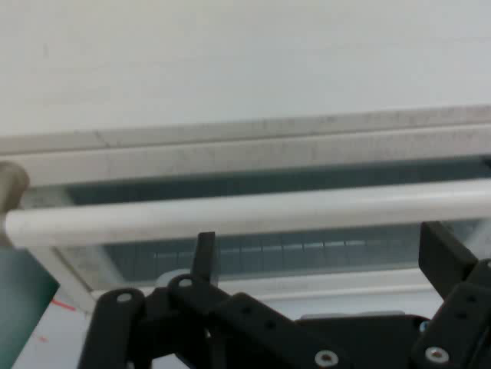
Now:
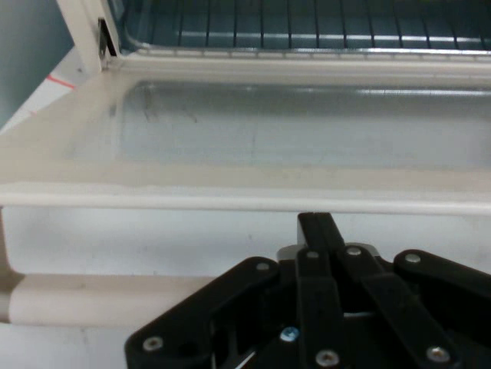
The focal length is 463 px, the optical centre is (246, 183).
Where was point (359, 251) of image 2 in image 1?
on the gripper
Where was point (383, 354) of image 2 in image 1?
on the gripper
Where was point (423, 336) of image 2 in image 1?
on the gripper
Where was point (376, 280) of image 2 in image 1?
on the gripper
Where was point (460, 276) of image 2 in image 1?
on the gripper
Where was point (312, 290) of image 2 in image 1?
on the gripper
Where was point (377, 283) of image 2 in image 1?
on the gripper
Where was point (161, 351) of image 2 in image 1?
on the gripper
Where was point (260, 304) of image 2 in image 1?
moved
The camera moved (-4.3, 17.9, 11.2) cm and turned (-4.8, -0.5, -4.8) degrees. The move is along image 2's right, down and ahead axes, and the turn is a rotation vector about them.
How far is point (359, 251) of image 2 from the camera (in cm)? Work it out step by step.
Match in image 1: it moves with the camera, so can't triangulate
Depth by eye: about 14.8 cm
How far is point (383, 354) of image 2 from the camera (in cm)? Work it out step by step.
Match in image 1: it moves with the camera, so can't triangulate
Depth by eye: about 10.5 cm
